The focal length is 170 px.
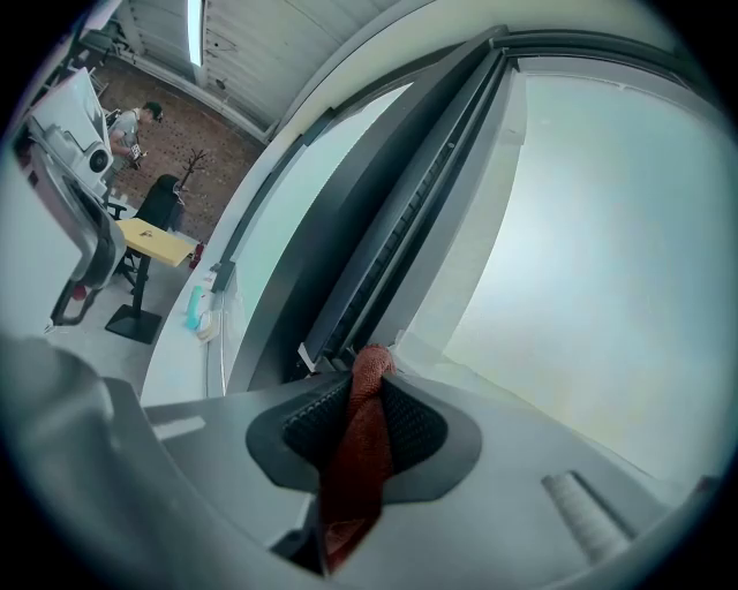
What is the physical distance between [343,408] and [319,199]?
199 millimetres

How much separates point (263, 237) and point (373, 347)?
3.651ft

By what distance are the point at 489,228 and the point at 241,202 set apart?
282.6 cm

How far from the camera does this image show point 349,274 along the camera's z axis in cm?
14.8

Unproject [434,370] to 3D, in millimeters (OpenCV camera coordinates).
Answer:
(66, 81, 159)

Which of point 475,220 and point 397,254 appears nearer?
point 397,254

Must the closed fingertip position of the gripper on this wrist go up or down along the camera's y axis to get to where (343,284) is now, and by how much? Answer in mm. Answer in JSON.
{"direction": "up", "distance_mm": 58}

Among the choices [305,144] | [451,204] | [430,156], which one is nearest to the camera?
[430,156]

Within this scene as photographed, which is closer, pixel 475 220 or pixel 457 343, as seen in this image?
pixel 457 343

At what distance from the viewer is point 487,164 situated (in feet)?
0.608

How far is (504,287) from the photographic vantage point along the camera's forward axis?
14.3 centimetres

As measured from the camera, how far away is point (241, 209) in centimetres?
197.7

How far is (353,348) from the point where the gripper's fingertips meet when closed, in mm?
52

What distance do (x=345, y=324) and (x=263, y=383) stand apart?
0.117 meters

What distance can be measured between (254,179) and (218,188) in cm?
104.2

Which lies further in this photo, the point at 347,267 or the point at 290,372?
the point at 290,372

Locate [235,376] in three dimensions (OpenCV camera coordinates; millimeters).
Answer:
(-173, 114, 182)

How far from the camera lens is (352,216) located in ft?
0.500

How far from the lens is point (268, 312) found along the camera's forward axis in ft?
0.544

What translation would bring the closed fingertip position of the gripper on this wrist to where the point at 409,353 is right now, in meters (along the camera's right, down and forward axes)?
(0.052, 0.017, 0.074)

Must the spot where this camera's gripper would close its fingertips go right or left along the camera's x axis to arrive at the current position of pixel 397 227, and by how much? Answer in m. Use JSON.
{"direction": "right", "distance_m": 0.032}

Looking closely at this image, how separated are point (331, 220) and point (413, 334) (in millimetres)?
143

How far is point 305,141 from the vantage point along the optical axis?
1356 millimetres

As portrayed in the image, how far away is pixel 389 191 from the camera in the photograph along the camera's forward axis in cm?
16.2

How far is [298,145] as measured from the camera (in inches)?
55.48

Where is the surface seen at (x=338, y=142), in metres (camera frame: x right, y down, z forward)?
(-0.155, -0.771, 0.747)

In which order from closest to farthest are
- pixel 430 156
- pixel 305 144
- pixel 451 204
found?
pixel 430 156 < pixel 451 204 < pixel 305 144
